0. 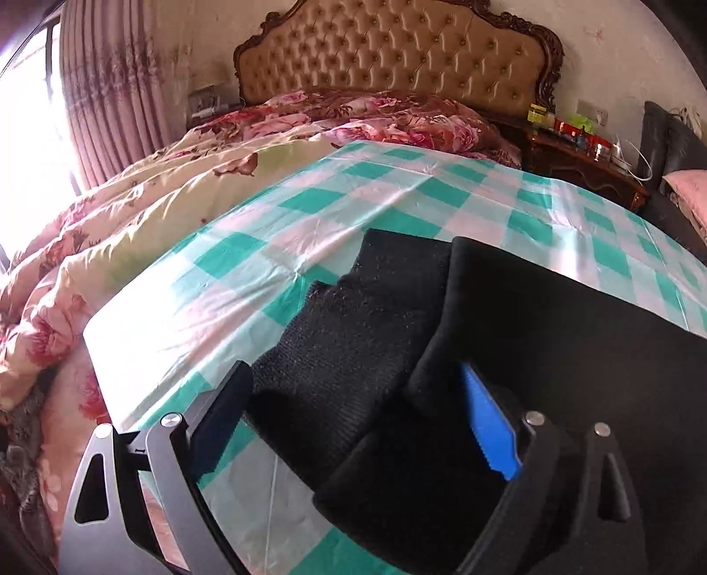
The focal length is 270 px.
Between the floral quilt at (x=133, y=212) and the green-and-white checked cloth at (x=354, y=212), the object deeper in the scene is the floral quilt.
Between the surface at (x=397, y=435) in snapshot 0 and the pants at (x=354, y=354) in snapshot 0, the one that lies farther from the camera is the pants at (x=354, y=354) in snapshot 0.
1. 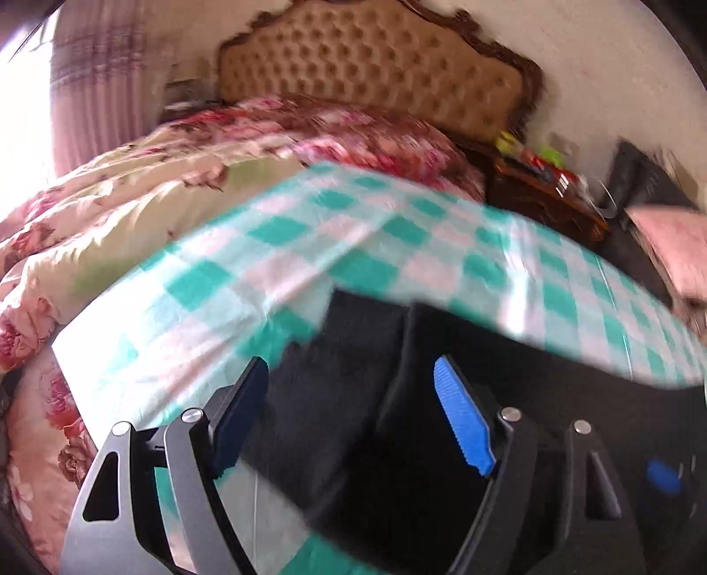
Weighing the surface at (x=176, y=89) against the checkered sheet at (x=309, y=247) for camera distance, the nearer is the checkered sheet at (x=309, y=247).
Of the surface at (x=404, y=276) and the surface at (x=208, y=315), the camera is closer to the surface at (x=208, y=315).
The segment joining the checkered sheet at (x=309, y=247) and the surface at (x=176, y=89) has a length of 235 centimetres.
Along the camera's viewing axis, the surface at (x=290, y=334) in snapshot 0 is 13 centimetres out.
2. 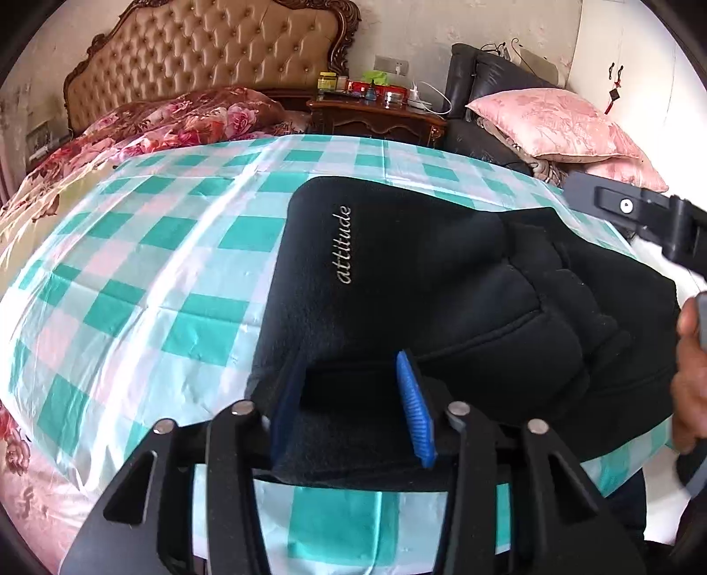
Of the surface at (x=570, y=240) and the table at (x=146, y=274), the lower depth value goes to the table at (x=146, y=274).
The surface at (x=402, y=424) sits 11 centimetres from the camera.
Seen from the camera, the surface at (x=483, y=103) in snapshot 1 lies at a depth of 97 centimetres.
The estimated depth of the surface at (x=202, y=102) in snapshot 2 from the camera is 82 centimetres.
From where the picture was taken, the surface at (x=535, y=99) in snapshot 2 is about 62 centimetres away.
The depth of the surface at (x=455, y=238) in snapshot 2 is 20 centimetres.
